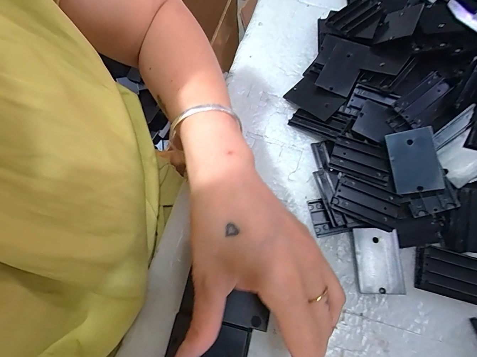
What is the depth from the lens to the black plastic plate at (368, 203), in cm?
25.2
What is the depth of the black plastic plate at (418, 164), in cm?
24.7
